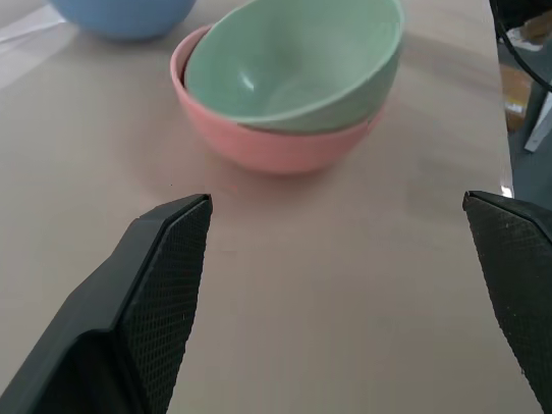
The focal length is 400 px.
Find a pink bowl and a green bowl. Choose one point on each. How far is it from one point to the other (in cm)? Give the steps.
Pink bowl: pixel (272, 153), depth ≈ 20.9 cm
Green bowl: pixel (300, 61), depth ≈ 29.4 cm
Offset across the image ≈ 7.3 cm
Depth offset = 29.4 − 20.9 = 8.5 cm
Total distance = √(offset across the image² + depth offset²) = √(7.3² + 8.5²) = 11.2 cm
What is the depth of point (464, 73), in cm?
38.7
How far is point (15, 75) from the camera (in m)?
0.291
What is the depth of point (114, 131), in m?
0.263
